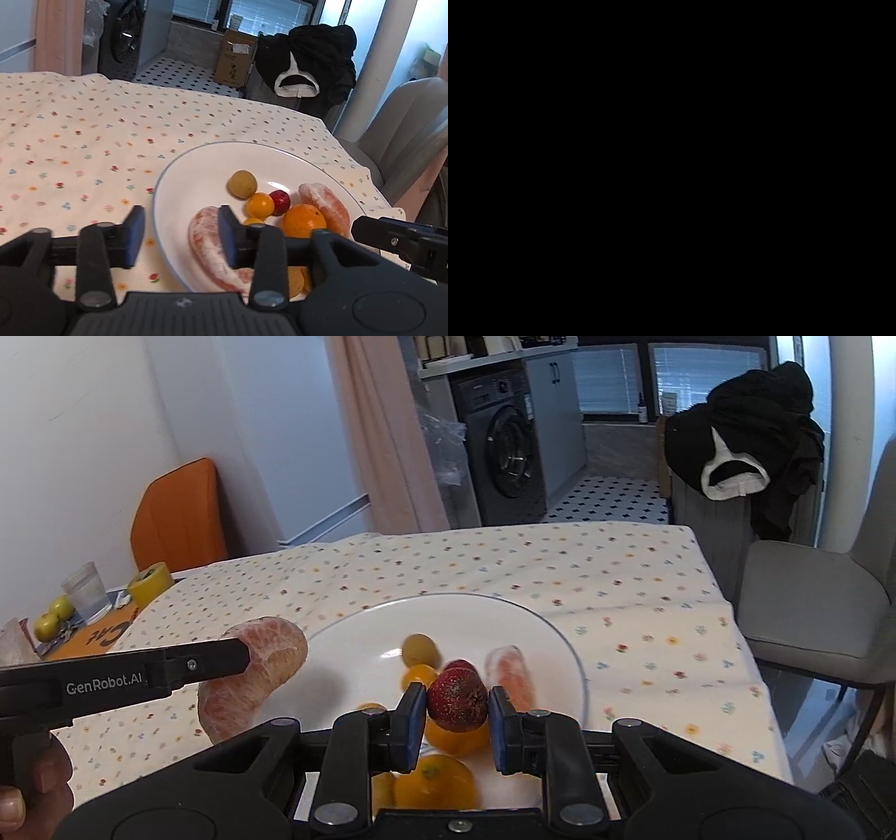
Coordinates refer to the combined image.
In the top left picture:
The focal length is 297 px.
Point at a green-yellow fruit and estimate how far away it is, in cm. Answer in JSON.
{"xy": [242, 184], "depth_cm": 27.5}
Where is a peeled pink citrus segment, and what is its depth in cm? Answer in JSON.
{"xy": [210, 246], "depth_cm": 20.5}
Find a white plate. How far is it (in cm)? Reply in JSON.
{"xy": [186, 178], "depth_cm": 26.0}
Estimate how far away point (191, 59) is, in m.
2.754
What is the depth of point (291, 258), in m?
0.092
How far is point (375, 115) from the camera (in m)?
1.068
